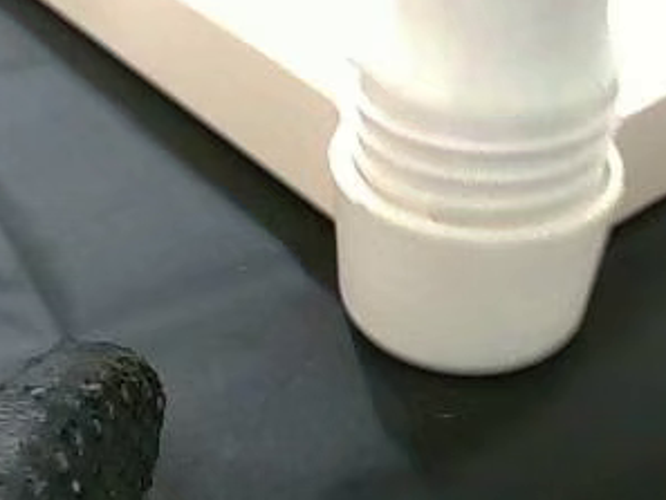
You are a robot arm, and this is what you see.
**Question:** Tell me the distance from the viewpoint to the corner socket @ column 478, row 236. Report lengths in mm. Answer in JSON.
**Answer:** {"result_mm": 149}

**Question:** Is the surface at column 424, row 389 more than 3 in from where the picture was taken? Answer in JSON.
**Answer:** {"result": true}

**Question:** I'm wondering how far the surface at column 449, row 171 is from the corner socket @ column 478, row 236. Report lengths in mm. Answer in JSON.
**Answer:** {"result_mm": 13}

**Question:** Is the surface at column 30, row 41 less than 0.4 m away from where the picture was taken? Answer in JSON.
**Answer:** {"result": true}

